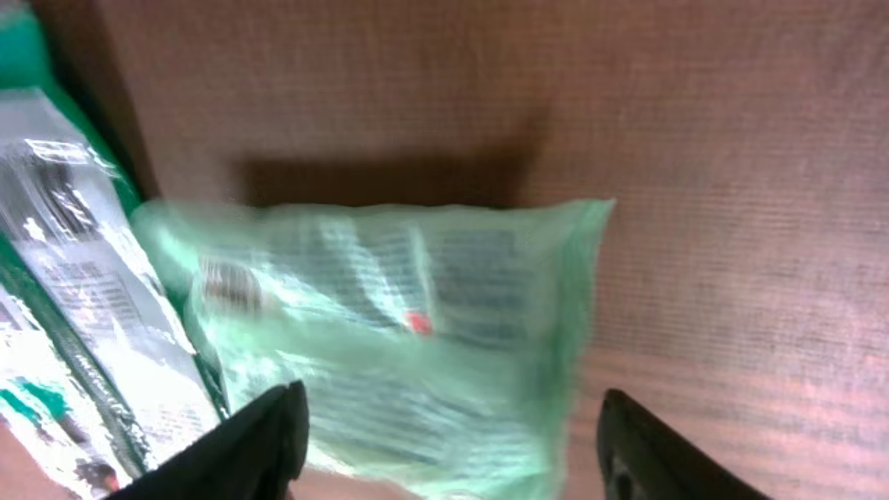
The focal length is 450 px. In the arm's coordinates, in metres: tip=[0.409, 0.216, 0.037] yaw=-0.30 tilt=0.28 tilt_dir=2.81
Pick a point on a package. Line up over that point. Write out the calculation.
Package: at (409, 306)
Spot straight below the gripper: (472, 333)
Error right in the picture: about -0.017 m
Error up in the picture: about 0.007 m
Picture right, in the arm's axes = (cos(yaw), sin(yaw)) = (cos(-0.30), sin(-0.30)) = (0.955, -0.296)
Picture up, in the arm's axes = (-sin(yaw), cos(yaw)) = (0.296, 0.955)
Move = error right * picture right + error up * picture up = -0.017 * (0.955, -0.296) + 0.007 * (0.296, 0.955) = (-0.014, 0.012) m
Goal = tip + move = (0.409, 0.216) + (-0.014, 0.012) = (0.395, 0.228) m
Distance to move = sqrt((-0.014)^2 + 0.012^2) = 0.018 m
Already lined up (within 0.02 m)? 0.018 < 0.02, so yes
